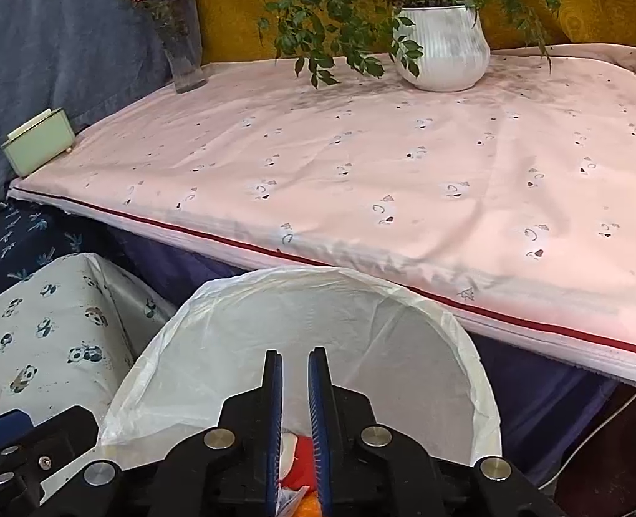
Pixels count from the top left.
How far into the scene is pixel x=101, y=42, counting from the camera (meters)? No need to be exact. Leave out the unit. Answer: 0.89
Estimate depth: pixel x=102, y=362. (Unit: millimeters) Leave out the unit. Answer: 302
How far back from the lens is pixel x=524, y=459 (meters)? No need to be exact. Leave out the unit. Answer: 0.52
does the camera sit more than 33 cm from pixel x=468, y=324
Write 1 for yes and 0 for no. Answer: 0
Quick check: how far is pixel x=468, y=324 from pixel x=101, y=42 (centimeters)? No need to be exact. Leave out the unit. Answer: 120
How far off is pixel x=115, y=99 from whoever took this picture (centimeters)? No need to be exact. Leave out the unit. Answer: 101
